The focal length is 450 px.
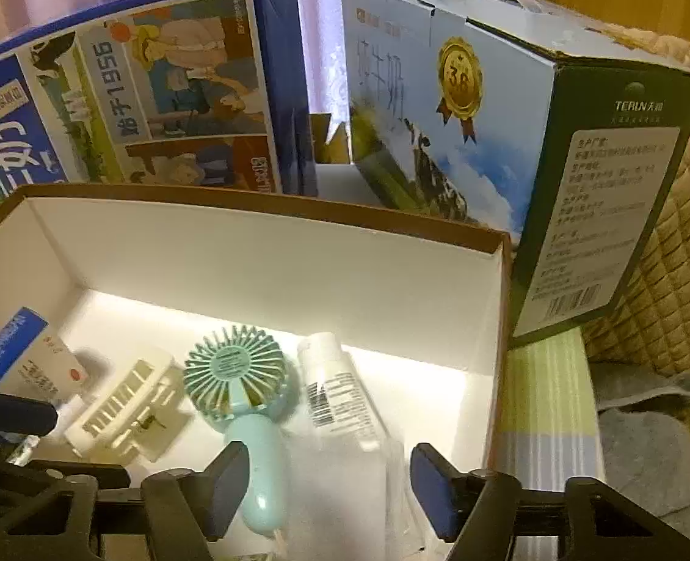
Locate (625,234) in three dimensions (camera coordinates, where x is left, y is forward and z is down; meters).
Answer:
(-0.177, 0.250, -0.034)

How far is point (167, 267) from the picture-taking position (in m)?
0.299

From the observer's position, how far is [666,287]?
0.420 m

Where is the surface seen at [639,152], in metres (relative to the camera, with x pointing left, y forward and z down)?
(-0.156, 0.202, -0.074)

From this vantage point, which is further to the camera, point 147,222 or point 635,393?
point 635,393

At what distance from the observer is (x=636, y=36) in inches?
11.20

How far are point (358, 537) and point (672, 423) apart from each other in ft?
1.415

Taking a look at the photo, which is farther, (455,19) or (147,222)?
(147,222)

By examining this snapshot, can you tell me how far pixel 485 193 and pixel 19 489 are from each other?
9.88 inches

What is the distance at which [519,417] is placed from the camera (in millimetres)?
264

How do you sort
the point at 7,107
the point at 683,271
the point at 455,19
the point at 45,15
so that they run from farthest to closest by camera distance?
the point at 45,15, the point at 683,271, the point at 7,107, the point at 455,19

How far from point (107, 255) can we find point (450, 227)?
0.806 ft

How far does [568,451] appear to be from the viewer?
0.245 meters

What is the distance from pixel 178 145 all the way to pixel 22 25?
1.400 metres

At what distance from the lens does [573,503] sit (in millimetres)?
72

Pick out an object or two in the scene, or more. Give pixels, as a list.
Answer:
- clear plastic case [348, 494]

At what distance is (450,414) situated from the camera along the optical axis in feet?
0.876

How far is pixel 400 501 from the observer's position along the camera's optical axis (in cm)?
22.9
